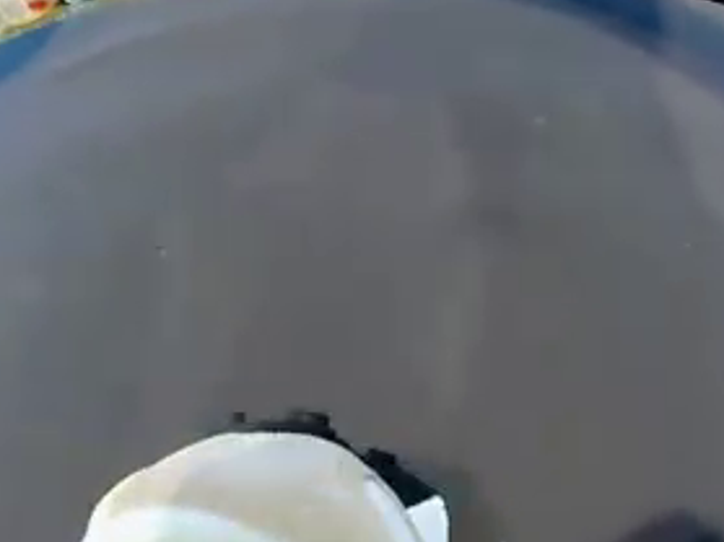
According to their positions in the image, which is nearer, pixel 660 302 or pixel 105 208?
pixel 660 302

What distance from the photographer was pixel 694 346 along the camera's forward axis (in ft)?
0.644

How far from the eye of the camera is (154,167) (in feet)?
0.838

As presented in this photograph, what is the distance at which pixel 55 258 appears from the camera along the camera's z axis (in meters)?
0.235

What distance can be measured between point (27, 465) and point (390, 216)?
0.185 metres

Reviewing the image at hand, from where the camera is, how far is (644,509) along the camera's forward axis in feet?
0.549

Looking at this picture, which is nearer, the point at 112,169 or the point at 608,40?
the point at 112,169

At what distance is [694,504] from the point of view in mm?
166

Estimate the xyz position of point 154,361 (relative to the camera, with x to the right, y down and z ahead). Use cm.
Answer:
(-8.2, 3.4, 20.5)

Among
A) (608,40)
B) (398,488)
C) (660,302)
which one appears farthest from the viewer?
(608,40)

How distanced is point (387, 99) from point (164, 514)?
0.772 ft

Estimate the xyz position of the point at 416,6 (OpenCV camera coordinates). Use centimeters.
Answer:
(3.5, -16.2, 30.5)

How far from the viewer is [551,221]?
0.742 feet

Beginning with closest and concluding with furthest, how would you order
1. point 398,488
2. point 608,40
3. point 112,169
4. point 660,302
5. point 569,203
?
point 398,488
point 660,302
point 569,203
point 112,169
point 608,40

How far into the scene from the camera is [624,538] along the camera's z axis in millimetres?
163

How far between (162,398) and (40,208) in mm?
135

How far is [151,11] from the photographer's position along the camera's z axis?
329 mm

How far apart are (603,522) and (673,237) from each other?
130 mm

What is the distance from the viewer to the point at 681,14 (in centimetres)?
31.0

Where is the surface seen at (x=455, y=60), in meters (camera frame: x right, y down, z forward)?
(0.051, -0.114, 0.278)

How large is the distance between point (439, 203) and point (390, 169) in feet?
0.091

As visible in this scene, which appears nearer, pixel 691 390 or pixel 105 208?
pixel 691 390

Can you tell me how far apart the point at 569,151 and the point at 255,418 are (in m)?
0.185
